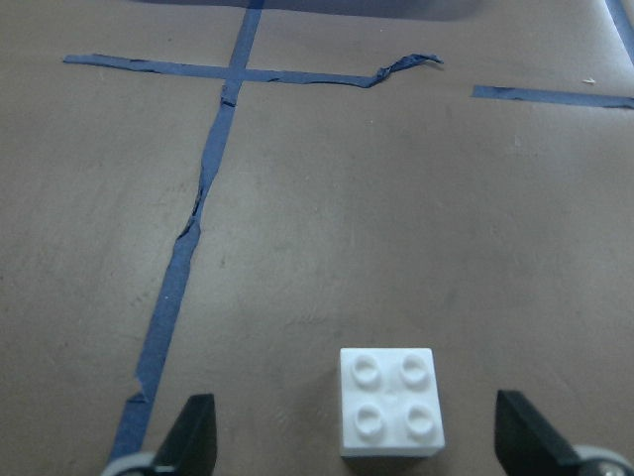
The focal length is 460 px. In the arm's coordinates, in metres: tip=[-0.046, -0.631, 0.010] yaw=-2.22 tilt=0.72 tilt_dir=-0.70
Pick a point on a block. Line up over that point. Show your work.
Block: at (390, 406)
Spot straight below the gripper: (352, 404)
Offset right in the image ≈ 0.012 m
Offset up in the image ≈ -0.004 m
Image right, in the arm's axes = (cos(yaw), sin(yaw)) = (cos(-2.22), sin(-2.22)) = (-0.605, -0.797)
Image up, in the arm's axes = (-sin(yaw), cos(yaw)) = (0.797, -0.605)
Move = offset right × image right + offset up × image up = 0.012 × (-0.605, -0.797) + (-0.004) × (0.797, -0.605) = (-0.010, -0.007) m
Goal = tip + move = (-0.046, -0.631) + (-0.010, -0.007) = (-0.056, -0.638) m
Length of the move = √((-0.010)² + (-0.007)²) = 0.012 m
Lined up already (within 0.02 m)? 0.012 < 0.02, so yes
